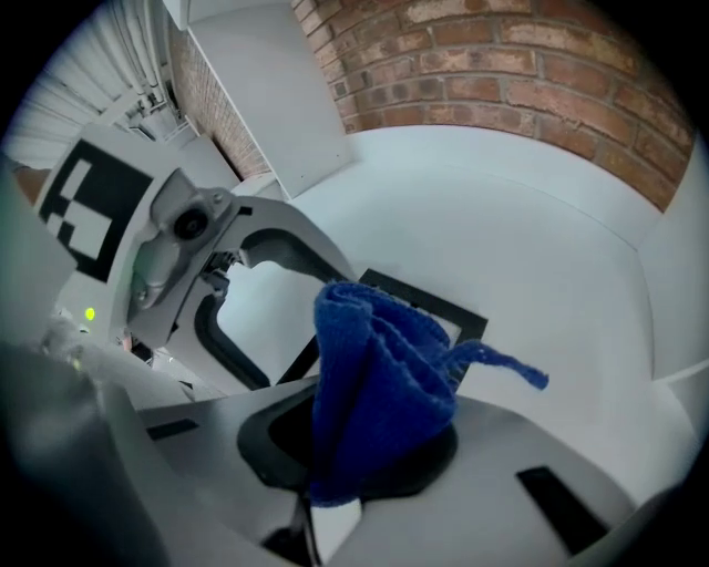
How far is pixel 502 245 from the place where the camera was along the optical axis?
144 millimetres

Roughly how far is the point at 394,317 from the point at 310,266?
0.241 feet

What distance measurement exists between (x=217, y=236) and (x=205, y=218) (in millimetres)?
14

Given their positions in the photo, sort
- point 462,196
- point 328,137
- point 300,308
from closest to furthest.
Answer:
point 300,308
point 462,196
point 328,137

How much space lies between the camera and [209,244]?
8.0 cm

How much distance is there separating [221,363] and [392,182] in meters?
0.357

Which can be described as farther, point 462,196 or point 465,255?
point 462,196

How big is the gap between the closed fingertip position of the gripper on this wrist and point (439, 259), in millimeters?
135

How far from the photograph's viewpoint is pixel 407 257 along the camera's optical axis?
17.2cm

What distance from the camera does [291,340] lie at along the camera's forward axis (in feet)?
0.512

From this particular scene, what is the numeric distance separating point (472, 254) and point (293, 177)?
423mm

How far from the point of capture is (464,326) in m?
0.109

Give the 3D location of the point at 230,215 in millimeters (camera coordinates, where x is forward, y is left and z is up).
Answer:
(84, 76, 46)

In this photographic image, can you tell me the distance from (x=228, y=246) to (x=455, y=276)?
181 mm

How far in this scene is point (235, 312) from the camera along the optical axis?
0.215m

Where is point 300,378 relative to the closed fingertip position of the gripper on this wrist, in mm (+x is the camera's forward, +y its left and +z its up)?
(17, 37, -18)

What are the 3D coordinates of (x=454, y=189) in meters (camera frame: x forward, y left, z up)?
(0.220, -0.157, 0.160)

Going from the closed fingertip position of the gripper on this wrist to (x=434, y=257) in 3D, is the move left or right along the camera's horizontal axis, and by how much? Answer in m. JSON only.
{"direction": "right", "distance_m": 0.089}

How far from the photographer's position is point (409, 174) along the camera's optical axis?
286mm

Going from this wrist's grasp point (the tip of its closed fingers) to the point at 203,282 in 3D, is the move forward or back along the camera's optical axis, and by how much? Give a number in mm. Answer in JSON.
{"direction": "back", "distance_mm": 28}

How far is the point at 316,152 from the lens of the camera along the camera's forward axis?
0.355 m

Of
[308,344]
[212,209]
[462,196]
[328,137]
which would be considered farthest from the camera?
[328,137]

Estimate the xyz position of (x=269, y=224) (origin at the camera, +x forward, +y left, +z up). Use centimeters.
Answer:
(9.9, 5.6, 4.4)

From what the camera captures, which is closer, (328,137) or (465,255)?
(465,255)

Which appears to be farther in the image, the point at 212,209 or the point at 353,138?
the point at 353,138

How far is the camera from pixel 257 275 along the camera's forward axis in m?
0.244

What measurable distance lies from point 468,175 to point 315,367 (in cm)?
37.5
